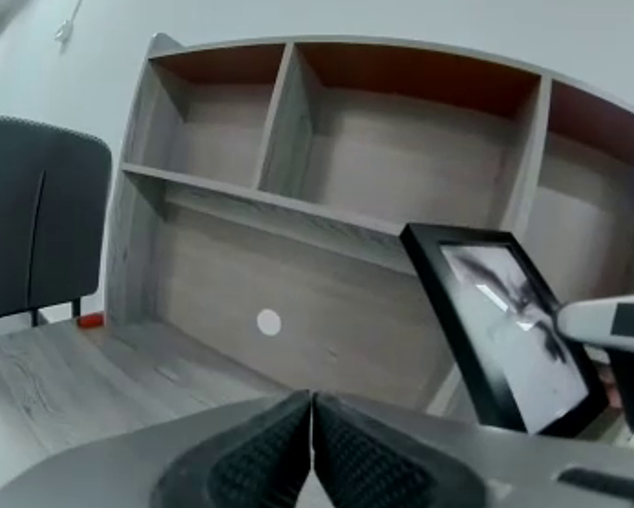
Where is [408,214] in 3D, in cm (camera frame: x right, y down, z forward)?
(13.8, -6.0, 40.4)

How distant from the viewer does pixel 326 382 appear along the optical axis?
1.526 feet

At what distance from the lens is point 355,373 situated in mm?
447

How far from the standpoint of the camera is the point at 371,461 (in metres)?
0.069

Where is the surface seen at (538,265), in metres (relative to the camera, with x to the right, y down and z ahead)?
(0.327, 0.016, 0.346)

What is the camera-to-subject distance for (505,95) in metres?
0.287

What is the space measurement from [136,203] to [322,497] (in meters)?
0.587

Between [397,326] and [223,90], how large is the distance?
555 mm

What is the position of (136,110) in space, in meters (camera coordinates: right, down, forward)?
(-0.331, -0.267, 0.417)

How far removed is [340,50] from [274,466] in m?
0.406

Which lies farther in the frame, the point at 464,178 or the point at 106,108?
the point at 106,108

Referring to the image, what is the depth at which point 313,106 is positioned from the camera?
1.346ft

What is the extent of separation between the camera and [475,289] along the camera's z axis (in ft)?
0.498

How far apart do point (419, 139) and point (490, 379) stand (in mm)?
369

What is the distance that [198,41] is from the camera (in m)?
0.510

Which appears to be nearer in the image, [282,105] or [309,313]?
[282,105]

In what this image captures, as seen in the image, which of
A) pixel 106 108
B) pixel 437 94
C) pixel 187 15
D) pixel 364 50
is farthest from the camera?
pixel 106 108

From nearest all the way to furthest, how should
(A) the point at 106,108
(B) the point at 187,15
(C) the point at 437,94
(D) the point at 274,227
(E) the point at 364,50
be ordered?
(E) the point at 364,50, (C) the point at 437,94, (D) the point at 274,227, (B) the point at 187,15, (A) the point at 106,108

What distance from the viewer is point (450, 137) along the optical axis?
1.231 feet

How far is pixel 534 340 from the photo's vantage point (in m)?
0.139

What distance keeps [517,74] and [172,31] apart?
75.4 centimetres

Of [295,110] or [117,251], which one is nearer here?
[295,110]

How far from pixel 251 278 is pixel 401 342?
28.7 centimetres
